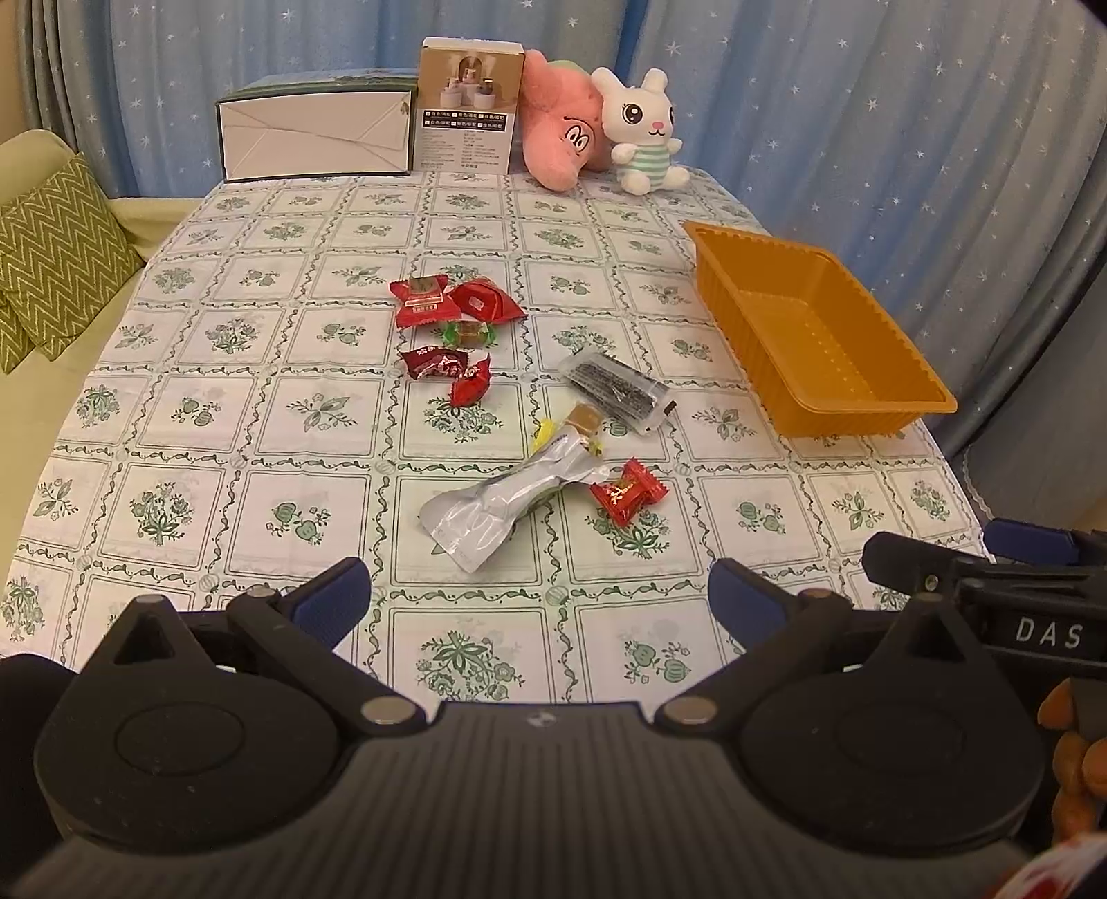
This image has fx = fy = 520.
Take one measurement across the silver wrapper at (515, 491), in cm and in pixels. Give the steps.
True size ≈ 10.8 cm
Opposite edges: (438, 544), (587, 444)
Size in the image = sqrt((587 - 438)^2 + (544 - 444)^2) = 179 px
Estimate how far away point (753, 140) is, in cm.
81.0
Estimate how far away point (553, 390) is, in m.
0.385
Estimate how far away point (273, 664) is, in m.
0.070
